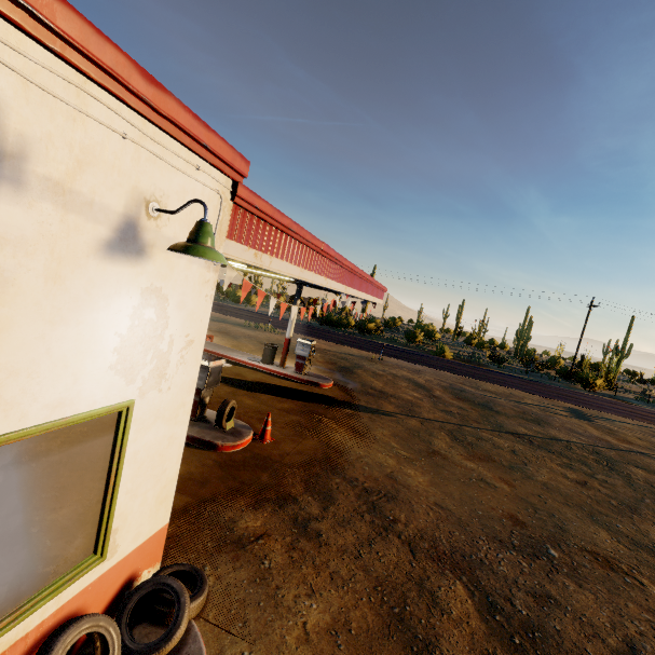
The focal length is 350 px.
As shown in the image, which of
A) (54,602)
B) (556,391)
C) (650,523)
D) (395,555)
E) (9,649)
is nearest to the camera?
(9,649)

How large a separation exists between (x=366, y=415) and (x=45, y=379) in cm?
1076

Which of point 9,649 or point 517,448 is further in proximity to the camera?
point 517,448

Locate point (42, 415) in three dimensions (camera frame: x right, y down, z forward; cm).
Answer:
(-196, 61, 240)

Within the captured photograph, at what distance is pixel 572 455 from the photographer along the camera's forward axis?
12.2 m

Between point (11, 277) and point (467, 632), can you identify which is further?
point (467, 632)

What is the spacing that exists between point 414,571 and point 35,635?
466cm

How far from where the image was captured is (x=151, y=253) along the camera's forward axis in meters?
2.93

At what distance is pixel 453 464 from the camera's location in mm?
9597

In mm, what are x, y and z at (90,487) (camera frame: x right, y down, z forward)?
(-2041, 1376, 2992)

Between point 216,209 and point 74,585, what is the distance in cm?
366

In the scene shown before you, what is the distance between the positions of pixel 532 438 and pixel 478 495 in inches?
267

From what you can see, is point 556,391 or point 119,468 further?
point 556,391

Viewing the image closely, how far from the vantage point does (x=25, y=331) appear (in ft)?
7.11

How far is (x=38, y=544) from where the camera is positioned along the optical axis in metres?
2.66

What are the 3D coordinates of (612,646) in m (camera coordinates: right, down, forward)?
(3.93, 4.41, 4.67)

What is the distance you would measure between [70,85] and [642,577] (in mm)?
10450

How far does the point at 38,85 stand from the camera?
191 centimetres

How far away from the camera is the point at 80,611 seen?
3161 millimetres

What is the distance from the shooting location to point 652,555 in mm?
7072

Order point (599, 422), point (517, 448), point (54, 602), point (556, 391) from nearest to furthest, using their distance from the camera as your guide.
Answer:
1. point (54, 602)
2. point (517, 448)
3. point (599, 422)
4. point (556, 391)

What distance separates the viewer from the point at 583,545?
6.92 metres

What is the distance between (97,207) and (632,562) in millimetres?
10277
